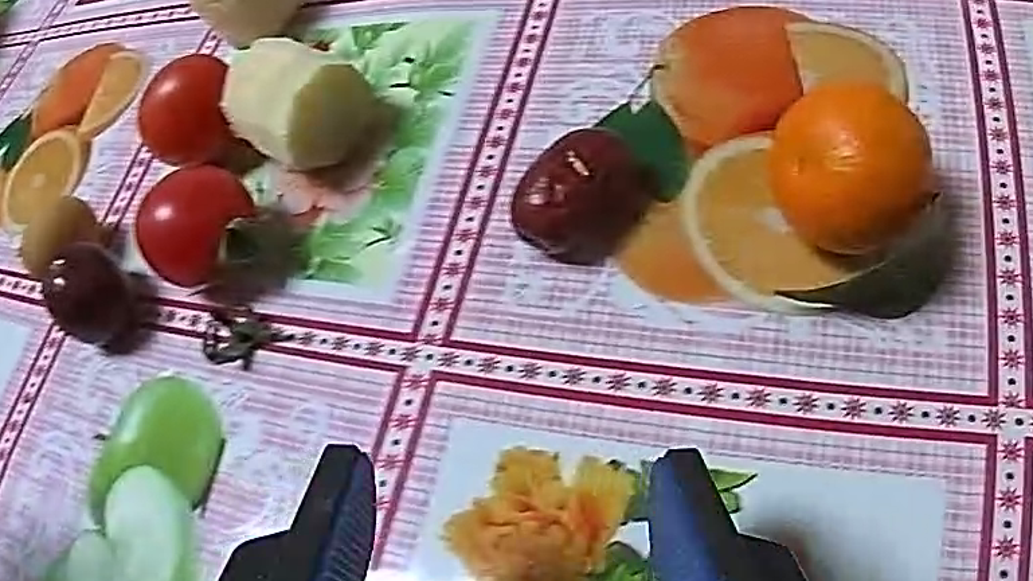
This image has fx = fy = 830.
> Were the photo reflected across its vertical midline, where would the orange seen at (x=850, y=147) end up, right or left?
left
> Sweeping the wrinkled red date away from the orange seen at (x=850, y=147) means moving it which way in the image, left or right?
left
